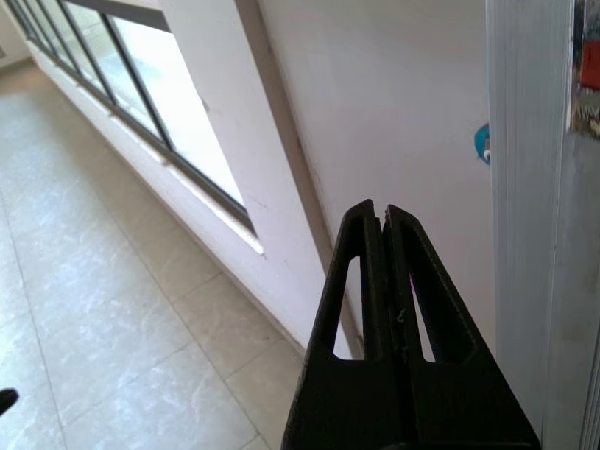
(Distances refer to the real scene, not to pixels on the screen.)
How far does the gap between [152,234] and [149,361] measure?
3.125ft

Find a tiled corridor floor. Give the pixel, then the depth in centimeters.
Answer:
(87, 297), 257.8 centimeters

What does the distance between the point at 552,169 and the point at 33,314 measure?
287.5 cm

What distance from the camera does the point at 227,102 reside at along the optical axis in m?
1.093

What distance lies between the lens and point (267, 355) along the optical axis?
1901mm

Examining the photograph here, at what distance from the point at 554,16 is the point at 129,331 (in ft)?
7.696

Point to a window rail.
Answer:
(109,62)

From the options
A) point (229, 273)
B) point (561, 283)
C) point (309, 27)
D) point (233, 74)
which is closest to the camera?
point (561, 283)

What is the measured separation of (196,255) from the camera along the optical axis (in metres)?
2.562

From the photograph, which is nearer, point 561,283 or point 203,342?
point 561,283

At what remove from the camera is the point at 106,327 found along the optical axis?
7.674ft

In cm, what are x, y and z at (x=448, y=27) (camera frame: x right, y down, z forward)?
(15.4, -20.4, 48.6)

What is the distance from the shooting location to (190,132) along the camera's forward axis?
6.273 feet

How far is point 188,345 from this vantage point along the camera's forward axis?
81.94 inches

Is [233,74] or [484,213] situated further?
[233,74]

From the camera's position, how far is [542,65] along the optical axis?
173 mm

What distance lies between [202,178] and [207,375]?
2.619 feet

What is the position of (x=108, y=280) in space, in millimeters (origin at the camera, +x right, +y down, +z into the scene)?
(-1003, 292, 2633)

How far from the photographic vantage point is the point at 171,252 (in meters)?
2.641
